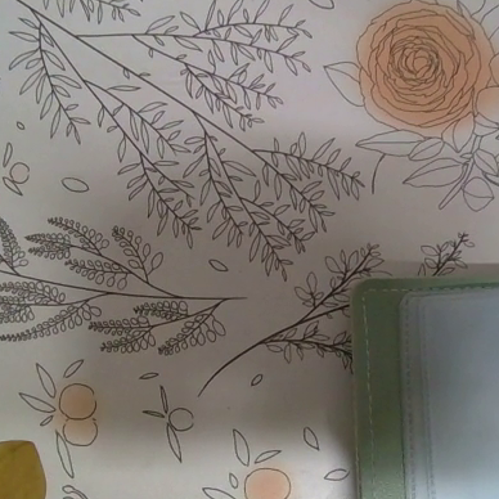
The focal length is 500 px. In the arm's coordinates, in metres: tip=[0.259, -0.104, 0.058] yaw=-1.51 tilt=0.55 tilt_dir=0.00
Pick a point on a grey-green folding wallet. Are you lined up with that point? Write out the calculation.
Grey-green folding wallet: at (472, 369)
Spot straight below the gripper: (283, 416)
Offset right in the image ≈ 0.054 m
Offset up in the image ≈ 0.012 m
Image right, in the arm's axes = (cos(yaw), sin(yaw)) = (cos(-1.51), sin(-1.51)) = (0.061, -0.998)
Image up, in the arm's axes = (-sin(yaw), cos(yaw)) = (0.998, 0.061)
Move = offset right × image right + offset up × image up = 0.054 × (0.061, -0.998) + 0.012 × (0.998, 0.061) = (0.015, -0.053) m
Goal = tip + move = (0.259, -0.104) + (0.015, -0.053) = (0.274, -0.157) m
Distance to move = √(0.015² + (-0.053)²) = 0.055 m
Lined up (within 0.02 m)? 0.055 ≥ 0.02, so no
